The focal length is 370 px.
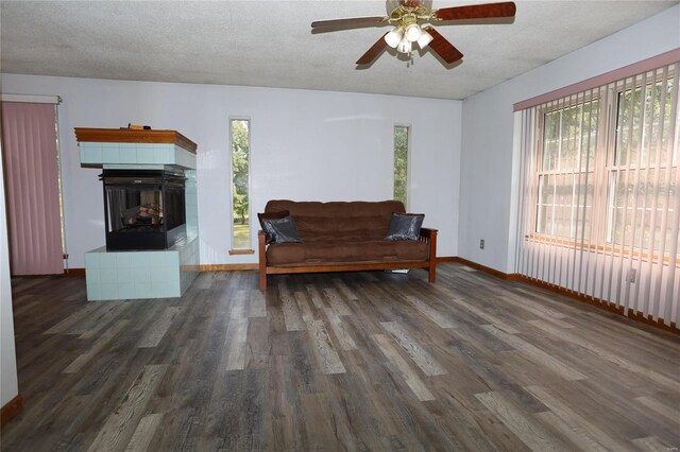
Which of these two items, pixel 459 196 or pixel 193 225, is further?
pixel 459 196

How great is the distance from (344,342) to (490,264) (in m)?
3.11

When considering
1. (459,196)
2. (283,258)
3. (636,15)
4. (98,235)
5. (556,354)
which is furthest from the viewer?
(459,196)

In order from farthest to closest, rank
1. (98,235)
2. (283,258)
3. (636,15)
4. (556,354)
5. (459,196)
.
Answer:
(459,196)
(98,235)
(283,258)
(636,15)
(556,354)

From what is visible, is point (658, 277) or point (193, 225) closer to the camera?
point (658, 277)

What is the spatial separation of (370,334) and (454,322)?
31.0 inches

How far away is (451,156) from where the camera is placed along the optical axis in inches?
229

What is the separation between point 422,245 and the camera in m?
4.48

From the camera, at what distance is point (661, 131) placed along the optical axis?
9.36ft

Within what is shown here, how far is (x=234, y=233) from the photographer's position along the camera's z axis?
5230 millimetres

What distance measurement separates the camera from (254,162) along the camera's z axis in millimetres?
5172

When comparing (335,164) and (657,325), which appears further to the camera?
(335,164)

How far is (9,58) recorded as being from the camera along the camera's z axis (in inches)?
156

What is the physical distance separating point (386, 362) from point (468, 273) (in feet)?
9.98

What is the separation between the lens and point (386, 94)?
545 centimetres

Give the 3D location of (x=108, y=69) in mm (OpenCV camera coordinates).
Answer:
(-2720, -1844, 4301)

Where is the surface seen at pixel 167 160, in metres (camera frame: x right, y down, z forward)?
(-1.77, -0.67, 3.75)

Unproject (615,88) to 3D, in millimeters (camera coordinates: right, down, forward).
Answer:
(2504, -1249, 3318)

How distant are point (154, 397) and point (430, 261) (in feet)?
10.9

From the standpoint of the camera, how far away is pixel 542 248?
13.8 feet

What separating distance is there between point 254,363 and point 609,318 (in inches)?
119

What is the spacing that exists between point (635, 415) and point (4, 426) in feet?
9.89

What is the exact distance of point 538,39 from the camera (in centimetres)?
338
